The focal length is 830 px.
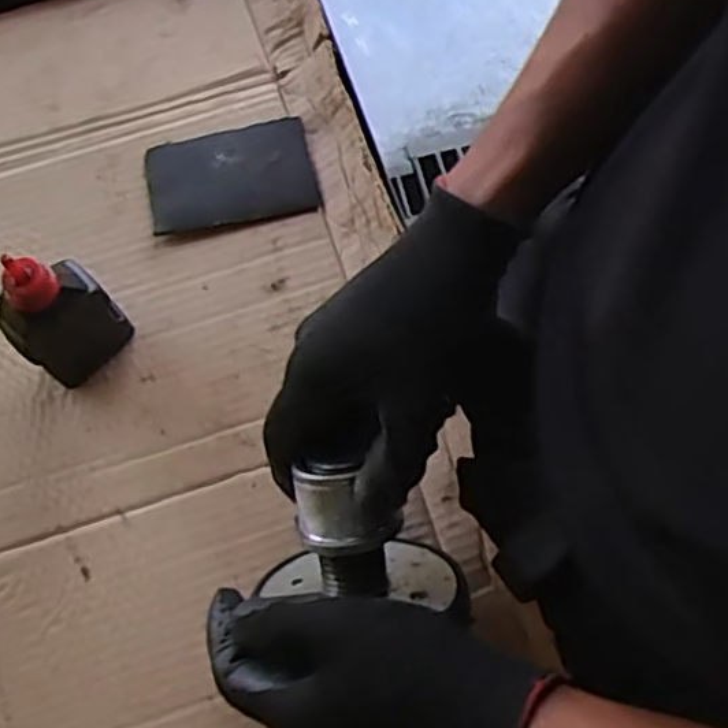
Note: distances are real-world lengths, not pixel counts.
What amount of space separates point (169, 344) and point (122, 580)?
15.1cm

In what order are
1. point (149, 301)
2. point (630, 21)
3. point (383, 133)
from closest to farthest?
point (630, 21) → point (149, 301) → point (383, 133)

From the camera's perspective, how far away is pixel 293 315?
550mm

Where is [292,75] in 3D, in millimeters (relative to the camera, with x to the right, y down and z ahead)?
(-52, -207, 594)

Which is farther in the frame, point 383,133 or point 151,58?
point 383,133

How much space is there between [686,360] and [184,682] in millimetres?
355

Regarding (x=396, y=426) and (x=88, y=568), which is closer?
(x=396, y=426)

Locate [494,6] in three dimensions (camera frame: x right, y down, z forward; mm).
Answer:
(255, -698, 1604)

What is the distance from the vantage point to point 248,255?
559mm

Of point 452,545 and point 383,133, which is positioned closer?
point 452,545

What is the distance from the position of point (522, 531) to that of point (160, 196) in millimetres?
336

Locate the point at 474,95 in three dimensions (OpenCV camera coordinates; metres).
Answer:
(0.207, -0.506, 1.549)

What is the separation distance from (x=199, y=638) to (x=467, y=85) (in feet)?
4.30

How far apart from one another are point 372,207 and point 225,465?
7.60 inches

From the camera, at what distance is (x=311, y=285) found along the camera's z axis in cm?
55.4

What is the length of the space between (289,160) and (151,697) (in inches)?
13.78

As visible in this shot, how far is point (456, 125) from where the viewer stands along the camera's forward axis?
1.51 metres

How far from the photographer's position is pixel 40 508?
513mm

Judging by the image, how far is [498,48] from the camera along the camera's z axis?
158.9cm

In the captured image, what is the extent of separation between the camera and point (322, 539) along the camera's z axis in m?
0.41

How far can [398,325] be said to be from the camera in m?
0.40

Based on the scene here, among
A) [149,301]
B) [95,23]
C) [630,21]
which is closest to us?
[630,21]

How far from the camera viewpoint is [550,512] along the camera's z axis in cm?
36.0
